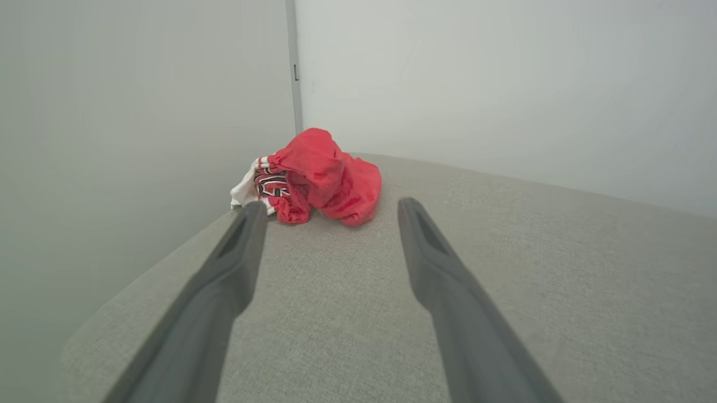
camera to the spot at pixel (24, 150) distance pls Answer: 33.7 cm
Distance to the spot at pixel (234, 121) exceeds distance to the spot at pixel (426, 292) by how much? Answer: 54.9 cm
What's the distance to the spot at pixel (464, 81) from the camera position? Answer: 64.2 cm
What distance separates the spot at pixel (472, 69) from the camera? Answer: 62.6 cm
